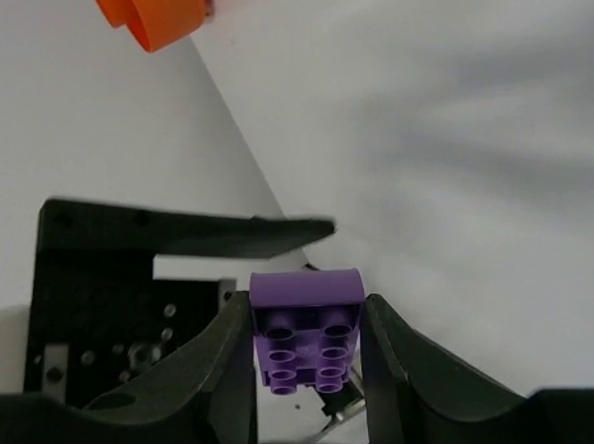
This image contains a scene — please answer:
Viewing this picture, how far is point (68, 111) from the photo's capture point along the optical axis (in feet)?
2.83

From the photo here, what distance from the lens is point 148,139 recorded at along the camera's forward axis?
0.92 m

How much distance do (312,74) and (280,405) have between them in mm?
421

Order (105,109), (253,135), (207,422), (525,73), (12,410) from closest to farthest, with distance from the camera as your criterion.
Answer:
(12,410)
(207,422)
(525,73)
(253,135)
(105,109)

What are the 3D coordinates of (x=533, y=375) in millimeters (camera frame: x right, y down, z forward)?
(218, 142, 451)

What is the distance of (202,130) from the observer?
0.95m

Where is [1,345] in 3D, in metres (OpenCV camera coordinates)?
(-0.122, 0.051, 0.211)

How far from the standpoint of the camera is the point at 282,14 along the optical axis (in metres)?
0.49

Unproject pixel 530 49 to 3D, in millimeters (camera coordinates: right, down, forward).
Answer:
(124, -92, 259)

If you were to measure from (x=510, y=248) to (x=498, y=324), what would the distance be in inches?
4.52

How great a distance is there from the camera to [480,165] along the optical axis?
0.35 metres

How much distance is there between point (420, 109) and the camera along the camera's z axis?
1.236 feet

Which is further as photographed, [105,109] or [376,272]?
[105,109]

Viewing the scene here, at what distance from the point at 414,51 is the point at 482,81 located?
0.203 feet

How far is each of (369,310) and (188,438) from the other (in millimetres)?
69

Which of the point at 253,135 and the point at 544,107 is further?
the point at 253,135

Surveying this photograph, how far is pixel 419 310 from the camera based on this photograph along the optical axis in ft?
2.00

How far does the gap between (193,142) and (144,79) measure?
0.447 ft

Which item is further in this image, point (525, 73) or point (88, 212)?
point (525, 73)

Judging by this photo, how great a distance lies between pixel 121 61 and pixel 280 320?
0.85 metres

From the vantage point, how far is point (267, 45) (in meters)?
0.56

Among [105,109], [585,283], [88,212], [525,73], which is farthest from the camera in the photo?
[105,109]

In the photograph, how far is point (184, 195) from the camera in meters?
0.96
